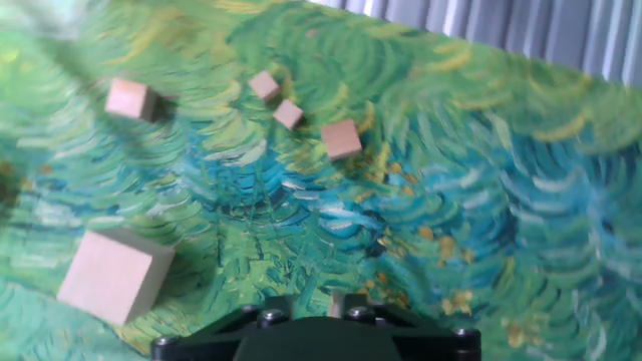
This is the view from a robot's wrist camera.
Give your best guess for how wide the small cube at x=339, y=134 is. Reply in plain English.
To grasp the small cube at x=339, y=134, the gripper must open about 1.1 inches.
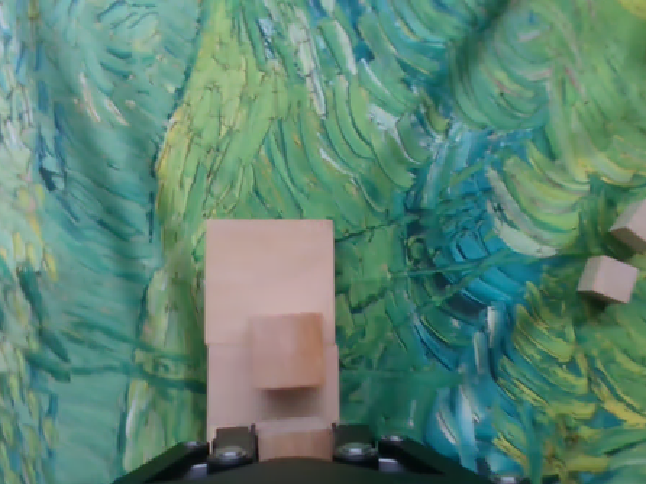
Give your best guess for how wide the smaller block at x=286, y=335 is. Reply in plain English.
To grasp the smaller block at x=286, y=335, the gripper must open about 1.2 inches.
